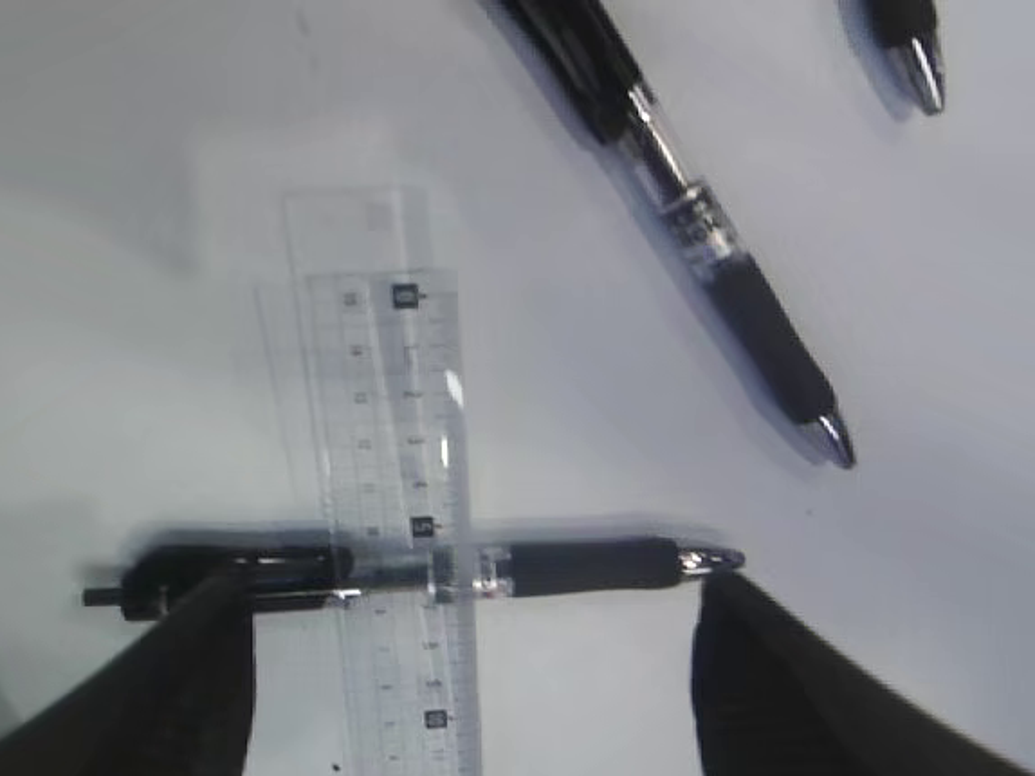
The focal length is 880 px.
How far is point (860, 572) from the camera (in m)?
0.215
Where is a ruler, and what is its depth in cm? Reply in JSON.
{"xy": [379, 332], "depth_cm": 19.2}
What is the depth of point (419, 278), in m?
0.190
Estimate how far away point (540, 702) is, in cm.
21.7
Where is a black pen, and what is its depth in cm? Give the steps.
Pixel: (287, 578)
Edges: (117, 585), (719, 548)
Span in pixels = √((719 - 117)² + (585 - 548)²) = 603 px
True span ≈ 13.6 cm
Depth = focal length · true span / span in pixels = 880 · 13.6 / 603 = 19.8 cm
